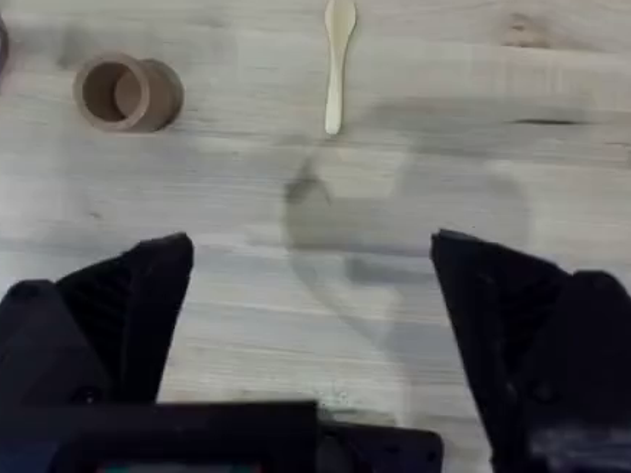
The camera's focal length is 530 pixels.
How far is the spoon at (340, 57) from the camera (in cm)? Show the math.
Actual size ≈ 10.5 cm
Edges: (340, 0), (340, 131)
Size in pixels = 131 - 0 = 131 px
Distance = focal length · actual size / size in pixels = 530 · 10.5 / 131 = 42.5 cm
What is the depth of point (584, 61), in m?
0.424
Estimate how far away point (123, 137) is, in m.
0.450
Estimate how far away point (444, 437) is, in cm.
46.8
